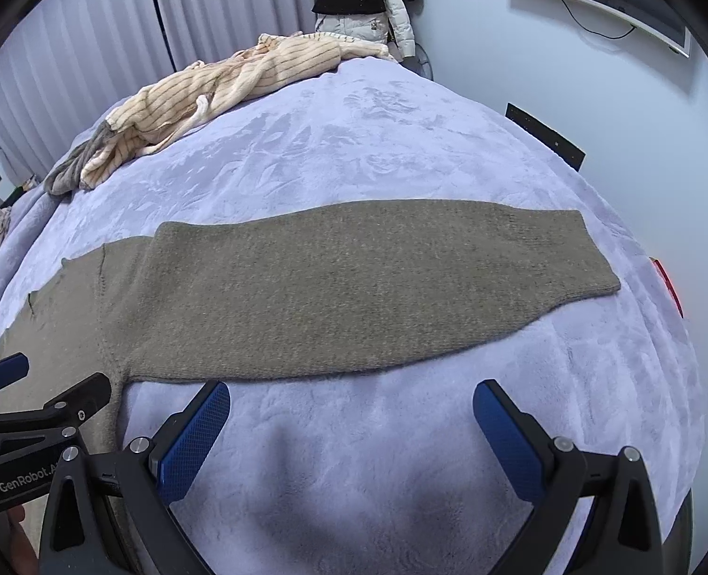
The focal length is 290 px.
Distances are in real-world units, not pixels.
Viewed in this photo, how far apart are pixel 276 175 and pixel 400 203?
0.136 m

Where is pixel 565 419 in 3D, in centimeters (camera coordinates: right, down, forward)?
(11.4, 6.8, 11.2)

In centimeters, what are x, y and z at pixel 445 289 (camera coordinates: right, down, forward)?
(5.4, 0.1, 16.5)

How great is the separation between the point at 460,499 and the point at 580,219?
22.3 cm

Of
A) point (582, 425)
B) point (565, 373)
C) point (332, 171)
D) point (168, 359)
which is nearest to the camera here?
point (582, 425)

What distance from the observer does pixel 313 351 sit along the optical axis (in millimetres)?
158

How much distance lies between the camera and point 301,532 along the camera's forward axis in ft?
0.344

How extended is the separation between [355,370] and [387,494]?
69 millimetres

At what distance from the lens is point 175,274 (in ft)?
0.686

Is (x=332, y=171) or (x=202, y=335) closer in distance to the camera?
(x=202, y=335)

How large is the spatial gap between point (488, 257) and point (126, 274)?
1.013 feet

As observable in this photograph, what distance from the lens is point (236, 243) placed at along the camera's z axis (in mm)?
219

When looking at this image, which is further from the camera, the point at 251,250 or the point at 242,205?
the point at 242,205

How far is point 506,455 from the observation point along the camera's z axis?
7.4 cm

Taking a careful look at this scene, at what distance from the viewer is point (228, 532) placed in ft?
0.338

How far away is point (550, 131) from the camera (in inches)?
31.10

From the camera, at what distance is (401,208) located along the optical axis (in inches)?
8.17

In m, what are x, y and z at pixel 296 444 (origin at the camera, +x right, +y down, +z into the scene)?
(-0.030, 0.081, 0.134)

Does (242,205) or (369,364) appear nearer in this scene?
(369,364)

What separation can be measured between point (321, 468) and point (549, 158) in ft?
1.243

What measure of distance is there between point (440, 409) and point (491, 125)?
1.035 feet

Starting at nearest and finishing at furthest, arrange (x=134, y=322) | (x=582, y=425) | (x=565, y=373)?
(x=582, y=425)
(x=565, y=373)
(x=134, y=322)

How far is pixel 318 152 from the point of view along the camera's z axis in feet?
0.898
